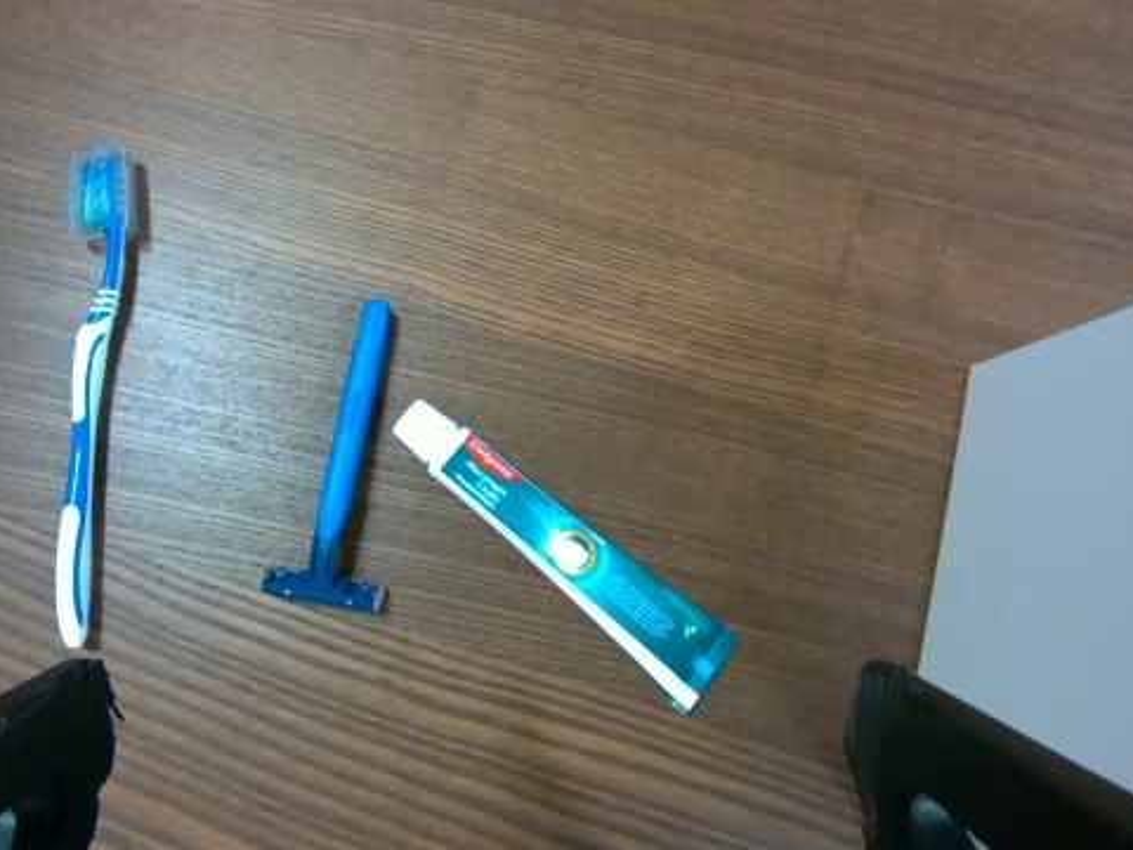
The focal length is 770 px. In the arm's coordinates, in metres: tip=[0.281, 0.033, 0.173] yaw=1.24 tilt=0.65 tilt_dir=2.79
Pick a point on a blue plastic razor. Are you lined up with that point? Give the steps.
Blue plastic razor: at (319, 582)
Spot straight below the gripper: (472, 618)
Offset right in the image ≈ -0.053 m
Offset up in the image ≈ 0.012 m
Image right, in the arm's axes = (cos(yaw), sin(yaw)) = (cos(1.24), sin(1.24)) = (0.325, 0.946)
Image up, in the arm's axes = (-sin(yaw), cos(yaw)) = (-0.946, 0.325)
Move = offset right · image right + offset up · image up = -0.053 · (0.325, 0.946) + 0.012 · (-0.946, 0.325) = (-0.029, -0.046) m
Target = tip + move = (0.281, 0.033) + (-0.029, -0.046) = (0.252, -0.013) m
Distance to move = √((-0.029)² + (-0.046)²) = 0.054 m
Lined up (within 0.02 m)? 0.054 ≥ 0.02, so no
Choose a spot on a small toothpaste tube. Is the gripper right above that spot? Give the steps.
Small toothpaste tube: at (676, 638)
Spot straight below the gripper: (472, 618)
Offset right in the image ≈ 0.072 m
Offset up in the image ≈ -0.006 m
Image right, in the arm's axes = (cos(yaw), sin(yaw)) = (cos(1.24), sin(1.24)) = (0.325, 0.946)
Image up, in the arm's axes = (-sin(yaw), cos(yaw)) = (-0.946, 0.325)
Move = offset right · image right + offset up · image up = 0.072 · (0.325, 0.946) + (-0.006) · (-0.946, 0.325) = (0.029, 0.066) m
Target = tip + move = (0.281, 0.033) + (0.029, 0.066) = (0.310, 0.099) m
Distance to move = √(0.029² + 0.066²) = 0.072 m
Lined up (within 0.02 m)? 0.072 ≥ 0.02, so no
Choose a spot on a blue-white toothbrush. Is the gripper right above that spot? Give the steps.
Blue-white toothbrush: at (97, 199)
Spot straight below the gripper: (472, 618)
Offset right in the image ≈ -0.145 m
Offset up in the image ≈ 0.154 m
Image right, in the arm's axes = (cos(yaw), sin(yaw)) = (cos(1.24), sin(1.24)) = (0.325, 0.946)
Image up, in the arm's axes = (-sin(yaw), cos(yaw)) = (-0.946, 0.325)
Move = offset right · image right + offset up · image up = -0.145 · (0.325, 0.946) + 0.154 · (-0.946, 0.325) = (-0.193, -0.087) m
Target = tip + move = (0.281, 0.033) + (-0.193, -0.087) = (0.088, -0.054) m
Distance to move = √((-0.193)² + (-0.087)²) = 0.212 m
Lined up (within 0.02 m)? 0.212 ≥ 0.02, so no
